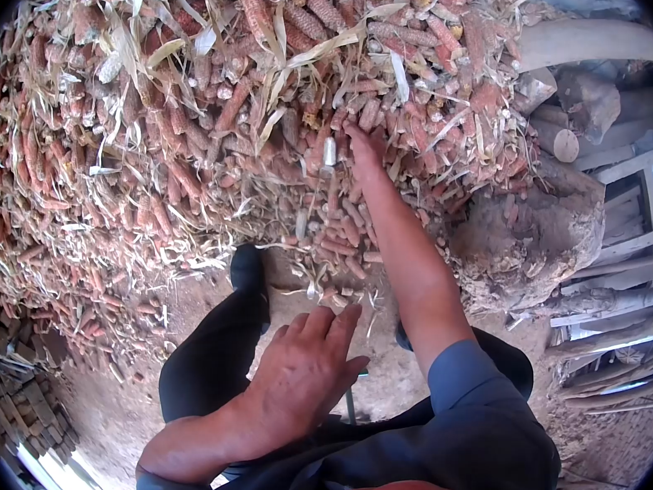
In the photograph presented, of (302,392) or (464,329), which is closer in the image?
(302,392)

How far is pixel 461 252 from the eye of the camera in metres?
0.64

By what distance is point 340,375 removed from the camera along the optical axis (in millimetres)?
212

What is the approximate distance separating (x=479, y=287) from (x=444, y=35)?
65.4 centimetres

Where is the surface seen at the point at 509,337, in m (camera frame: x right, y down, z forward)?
(0.783, 0.396, 0.837)

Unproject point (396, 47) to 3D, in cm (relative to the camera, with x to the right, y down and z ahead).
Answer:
(11.1, -31.0, 30.4)

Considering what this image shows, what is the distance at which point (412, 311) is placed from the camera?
327mm

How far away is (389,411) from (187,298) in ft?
2.75

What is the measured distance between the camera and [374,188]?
433 millimetres

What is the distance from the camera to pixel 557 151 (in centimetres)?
48.6

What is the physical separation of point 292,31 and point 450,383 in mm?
457

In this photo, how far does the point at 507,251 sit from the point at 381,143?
0.38 m

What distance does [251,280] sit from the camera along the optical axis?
69.3 cm

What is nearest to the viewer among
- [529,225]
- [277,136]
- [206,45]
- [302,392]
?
[302,392]

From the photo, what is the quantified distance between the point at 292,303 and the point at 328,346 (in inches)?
21.77

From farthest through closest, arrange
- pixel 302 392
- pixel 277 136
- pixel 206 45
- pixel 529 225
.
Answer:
1. pixel 529 225
2. pixel 277 136
3. pixel 206 45
4. pixel 302 392

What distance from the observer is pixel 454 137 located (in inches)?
18.41

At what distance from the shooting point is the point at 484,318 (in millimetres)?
838

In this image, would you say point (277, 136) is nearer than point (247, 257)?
Yes

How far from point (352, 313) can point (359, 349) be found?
60.4 centimetres

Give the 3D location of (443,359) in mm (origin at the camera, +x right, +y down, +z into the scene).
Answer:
(129, 127, 242)

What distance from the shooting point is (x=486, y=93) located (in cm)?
33.2
